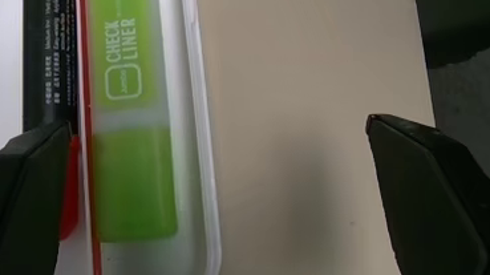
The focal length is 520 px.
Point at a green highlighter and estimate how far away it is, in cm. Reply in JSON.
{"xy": [134, 209], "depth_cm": 15.8}
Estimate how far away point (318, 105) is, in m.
0.174
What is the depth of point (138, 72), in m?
0.166
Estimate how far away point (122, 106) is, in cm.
16.4
